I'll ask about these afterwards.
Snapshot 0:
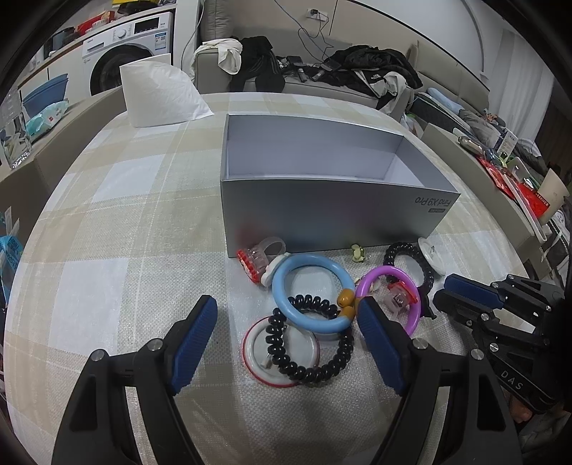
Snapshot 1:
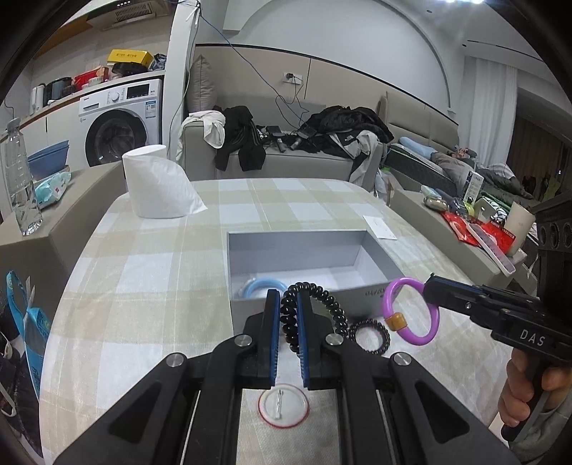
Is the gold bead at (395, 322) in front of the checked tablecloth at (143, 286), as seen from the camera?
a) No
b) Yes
b
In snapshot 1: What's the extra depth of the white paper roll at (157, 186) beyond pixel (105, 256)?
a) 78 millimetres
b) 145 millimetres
a
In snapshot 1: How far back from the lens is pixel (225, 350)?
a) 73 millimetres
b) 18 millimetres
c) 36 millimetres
a
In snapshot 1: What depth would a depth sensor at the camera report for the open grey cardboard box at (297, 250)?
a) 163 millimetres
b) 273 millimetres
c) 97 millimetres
b
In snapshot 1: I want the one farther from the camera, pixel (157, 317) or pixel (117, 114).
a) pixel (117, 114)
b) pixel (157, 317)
a
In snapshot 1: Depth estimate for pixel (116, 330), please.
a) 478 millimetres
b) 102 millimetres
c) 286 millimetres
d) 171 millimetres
d
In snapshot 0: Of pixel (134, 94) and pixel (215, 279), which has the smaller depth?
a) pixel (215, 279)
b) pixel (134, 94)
a
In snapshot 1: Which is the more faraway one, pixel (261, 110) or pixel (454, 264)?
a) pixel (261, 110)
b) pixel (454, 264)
a
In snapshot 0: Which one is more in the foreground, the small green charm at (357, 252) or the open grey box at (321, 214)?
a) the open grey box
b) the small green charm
a
